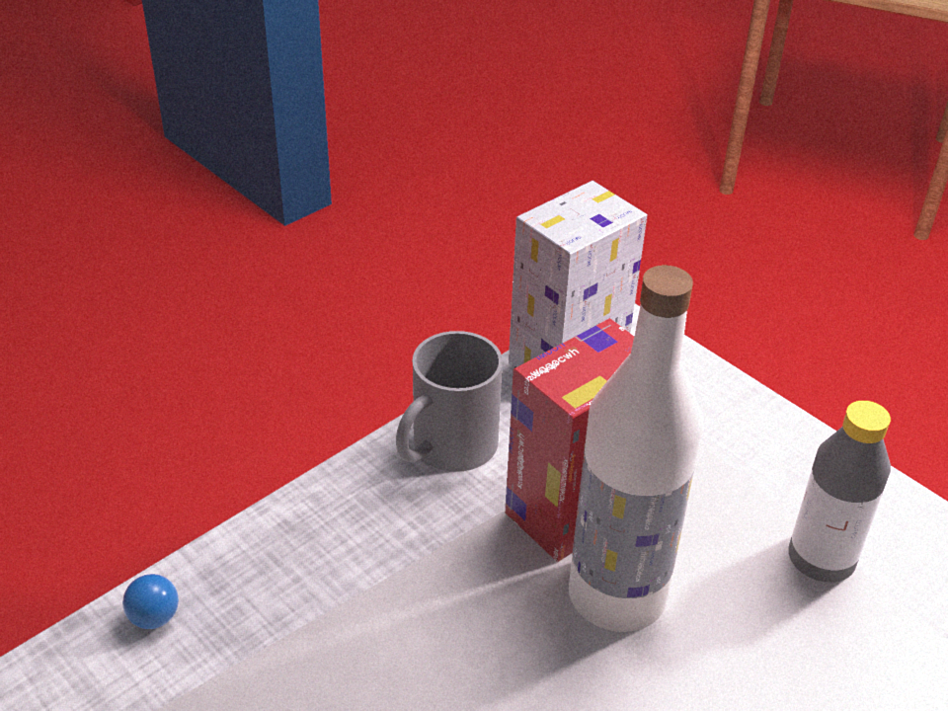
Operator: At what distance from the camera does the mug at 453,414 appear?
a: 3685 mm
b: 987 mm
c: 1907 mm
d: 7119 mm
Robot: b: 987 mm
Operator: Let me know the depth of the point at 655,502.
a: 816 mm
b: 329 mm
c: 518 mm
Robot: a: 816 mm
Operator: Between the bottle at 842,496 and the point at 531,158, which is at greater depth?
a: the point at 531,158
b: the bottle at 842,496
Robot: a: the point at 531,158
Operator: Report the depth value at the ball at 150,601.
a: 881 mm
b: 1818 mm
c: 614 mm
d: 1266 mm
Robot: a: 881 mm
Operator: Tell me how far into the scene the box at 573,269 sits, measured from the camera.
a: 1967 mm
b: 261 mm
c: 512 mm
d: 1003 mm
Robot: d: 1003 mm
Operator: What depth does the camera see the point at 441,462 at?
a: 221 mm
b: 1027 mm
c: 476 mm
Robot: b: 1027 mm
